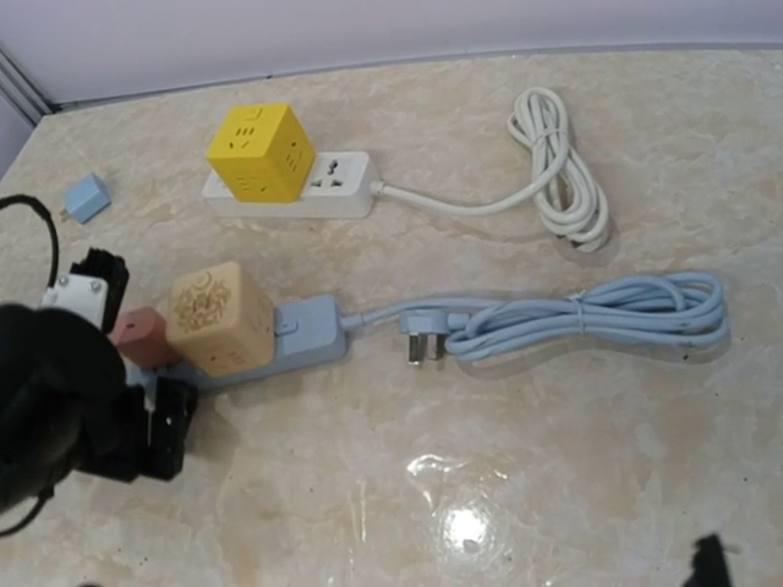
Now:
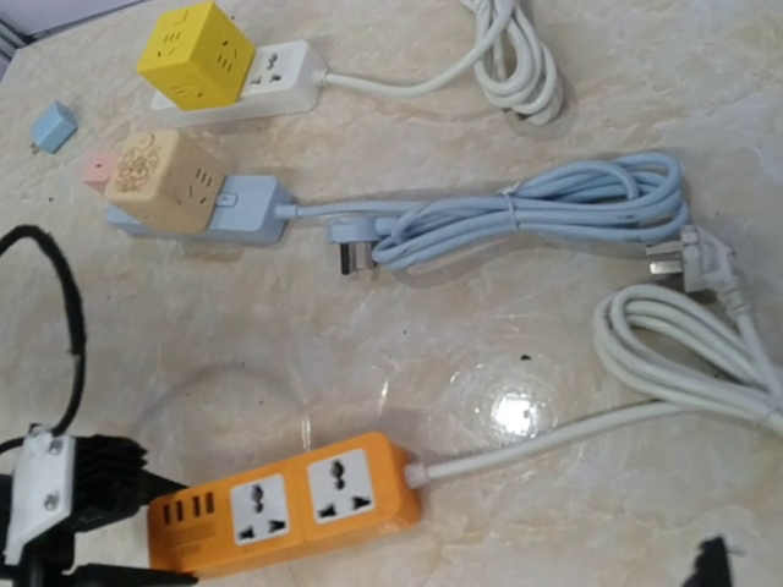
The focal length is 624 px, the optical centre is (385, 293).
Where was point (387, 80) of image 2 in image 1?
[440, 197]
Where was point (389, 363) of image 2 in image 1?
[443, 461]
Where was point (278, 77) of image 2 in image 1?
[339, 183]
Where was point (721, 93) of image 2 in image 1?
[743, 236]
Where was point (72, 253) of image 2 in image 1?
hidden
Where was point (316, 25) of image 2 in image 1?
[368, 137]
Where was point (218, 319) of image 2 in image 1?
[266, 407]
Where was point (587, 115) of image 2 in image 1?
[628, 247]
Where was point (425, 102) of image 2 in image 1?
[477, 221]
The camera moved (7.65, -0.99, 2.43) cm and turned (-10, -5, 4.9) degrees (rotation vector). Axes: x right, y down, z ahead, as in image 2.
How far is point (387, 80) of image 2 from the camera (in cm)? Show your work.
Same point in image 1: (440, 197)
Lens distortion: small
With the camera's turn undone = (440, 197) rotated by (10, 5, -4.9) degrees = (485, 72)
Parallax in x = 485 − 387 = 98 px
Pixels from centre = 485 − 385 = 100 px
Depth = (focal length × move right − pixels from centre × move ahead) ÷ parallax = (624 × 7.65 − 100 × 2.43) ÷ 98 = (4773.6 − 243) ÷ 98 = 4530.6 ÷ 98 = 46.2 cm
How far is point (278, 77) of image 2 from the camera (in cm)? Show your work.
Same point in image 1: (339, 183)
Lens distortion: too large to triangulate
Depth by eye ≈ 46.2 cm
